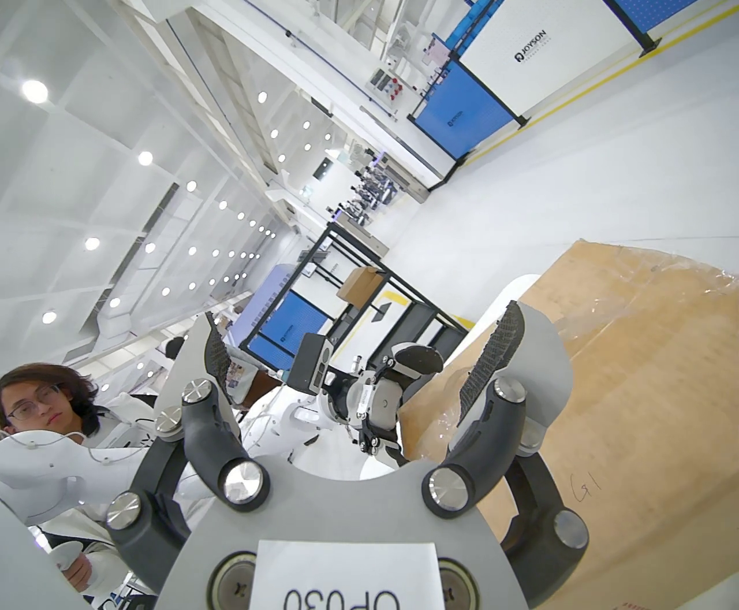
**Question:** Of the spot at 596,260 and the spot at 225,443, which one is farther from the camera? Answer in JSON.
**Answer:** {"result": "spot at 596,260"}

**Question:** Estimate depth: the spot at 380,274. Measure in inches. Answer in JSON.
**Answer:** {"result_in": 56}

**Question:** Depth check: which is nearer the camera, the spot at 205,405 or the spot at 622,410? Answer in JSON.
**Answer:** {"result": "spot at 205,405"}

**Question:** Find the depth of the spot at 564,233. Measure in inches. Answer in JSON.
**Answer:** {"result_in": 56}

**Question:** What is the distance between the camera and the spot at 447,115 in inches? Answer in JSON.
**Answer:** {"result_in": 136}

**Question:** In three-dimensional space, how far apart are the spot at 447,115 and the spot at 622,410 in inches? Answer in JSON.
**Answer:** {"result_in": 165}

